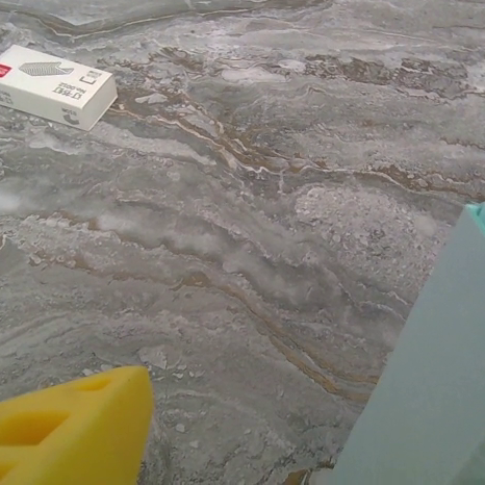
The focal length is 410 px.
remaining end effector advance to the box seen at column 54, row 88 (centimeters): 13.4
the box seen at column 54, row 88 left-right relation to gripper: left
